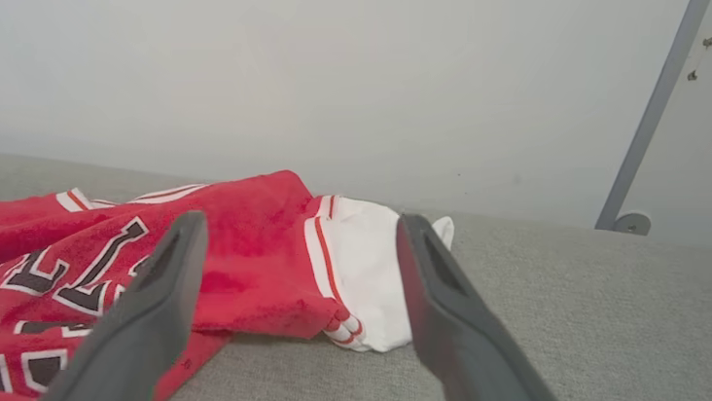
the point at (264, 23) range from camera (centimeters) ... 49
the point at (604, 377) range from camera (centimeters) ... 28
the point at (593, 287) range from camera (centimeters) ... 35
the point at (49, 123) range from camera (centimeters) ... 56
the point at (70, 167) range from camera (centimeters) ... 41
the point at (21, 140) range from camera (centimeters) ... 57
the point at (427, 47) camera depth (centimeters) ... 50
